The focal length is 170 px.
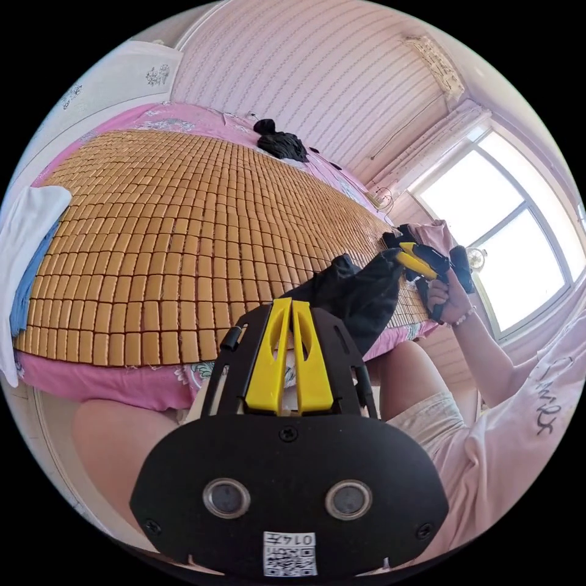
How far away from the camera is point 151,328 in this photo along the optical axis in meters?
0.144

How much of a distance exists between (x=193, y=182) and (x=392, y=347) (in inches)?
25.03

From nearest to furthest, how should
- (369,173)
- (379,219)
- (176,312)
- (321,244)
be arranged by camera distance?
(176,312)
(321,244)
(379,219)
(369,173)

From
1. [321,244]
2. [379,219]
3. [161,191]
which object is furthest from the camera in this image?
[379,219]

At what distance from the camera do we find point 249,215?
31.0cm

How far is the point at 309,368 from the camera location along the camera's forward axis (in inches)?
2.86

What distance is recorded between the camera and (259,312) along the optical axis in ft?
0.341

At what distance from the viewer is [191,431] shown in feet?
0.136

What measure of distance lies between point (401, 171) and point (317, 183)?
1.402 metres

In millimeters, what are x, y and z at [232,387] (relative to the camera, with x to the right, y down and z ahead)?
(-26, 37, 63)

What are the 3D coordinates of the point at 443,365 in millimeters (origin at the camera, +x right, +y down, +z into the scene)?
(1332, 600, 1133)

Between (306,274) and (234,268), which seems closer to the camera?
(234,268)

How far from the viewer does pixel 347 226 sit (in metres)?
0.583

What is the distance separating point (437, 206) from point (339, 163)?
112.2 cm

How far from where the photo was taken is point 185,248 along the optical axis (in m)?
0.205

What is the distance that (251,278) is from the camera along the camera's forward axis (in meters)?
0.246

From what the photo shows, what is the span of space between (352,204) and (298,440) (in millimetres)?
969

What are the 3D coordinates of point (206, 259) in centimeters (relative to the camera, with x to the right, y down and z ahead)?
(-12.5, -5.5, 21.8)

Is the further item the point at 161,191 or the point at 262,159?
the point at 262,159

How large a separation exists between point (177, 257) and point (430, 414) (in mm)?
478

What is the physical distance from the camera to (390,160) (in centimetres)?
137.0

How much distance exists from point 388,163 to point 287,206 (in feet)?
6.337

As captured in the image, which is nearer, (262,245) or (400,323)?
(262,245)
